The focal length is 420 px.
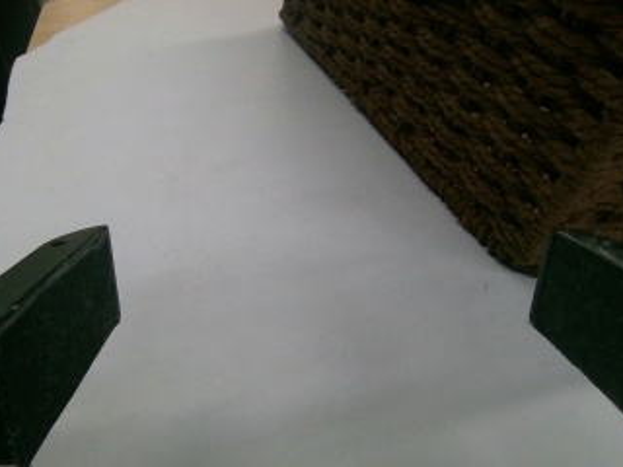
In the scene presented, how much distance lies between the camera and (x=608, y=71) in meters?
0.131

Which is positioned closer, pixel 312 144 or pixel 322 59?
pixel 312 144

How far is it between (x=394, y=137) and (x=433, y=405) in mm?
142

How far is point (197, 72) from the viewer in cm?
29.6

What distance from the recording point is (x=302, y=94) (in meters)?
0.277

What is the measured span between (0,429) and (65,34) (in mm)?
382

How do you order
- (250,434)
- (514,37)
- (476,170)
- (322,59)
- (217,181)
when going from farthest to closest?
(322,59)
(217,181)
(476,170)
(514,37)
(250,434)

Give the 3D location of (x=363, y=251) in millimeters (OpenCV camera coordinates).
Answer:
(22, 8, 182)

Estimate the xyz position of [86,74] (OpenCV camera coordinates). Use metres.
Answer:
(-0.161, -0.114, 0.290)

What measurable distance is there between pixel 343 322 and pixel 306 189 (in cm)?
7.7

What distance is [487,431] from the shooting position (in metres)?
0.132

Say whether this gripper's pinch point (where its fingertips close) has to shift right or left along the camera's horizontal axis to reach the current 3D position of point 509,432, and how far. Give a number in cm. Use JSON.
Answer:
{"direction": "right", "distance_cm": 5.8}

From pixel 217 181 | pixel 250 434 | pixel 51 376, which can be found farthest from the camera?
pixel 217 181

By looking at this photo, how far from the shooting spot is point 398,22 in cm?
21.1

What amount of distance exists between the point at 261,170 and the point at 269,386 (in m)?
0.116

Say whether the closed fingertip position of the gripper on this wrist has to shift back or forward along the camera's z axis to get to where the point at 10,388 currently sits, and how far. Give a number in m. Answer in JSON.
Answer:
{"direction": "back", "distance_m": 0.053}

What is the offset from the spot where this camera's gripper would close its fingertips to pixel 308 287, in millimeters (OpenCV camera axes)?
(-3, 19, 56)

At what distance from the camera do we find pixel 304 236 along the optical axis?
188 millimetres

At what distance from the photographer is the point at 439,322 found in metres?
0.159

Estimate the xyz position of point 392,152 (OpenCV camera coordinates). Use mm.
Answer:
(43, -44, 233)

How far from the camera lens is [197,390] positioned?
13.6 cm

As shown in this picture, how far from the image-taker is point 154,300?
16.0 centimetres

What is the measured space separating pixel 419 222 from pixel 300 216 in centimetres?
5.4

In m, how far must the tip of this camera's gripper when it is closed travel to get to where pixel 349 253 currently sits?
0.071

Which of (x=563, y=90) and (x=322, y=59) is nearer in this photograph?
(x=563, y=90)

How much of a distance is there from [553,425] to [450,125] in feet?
0.400

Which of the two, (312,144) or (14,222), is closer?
(14,222)
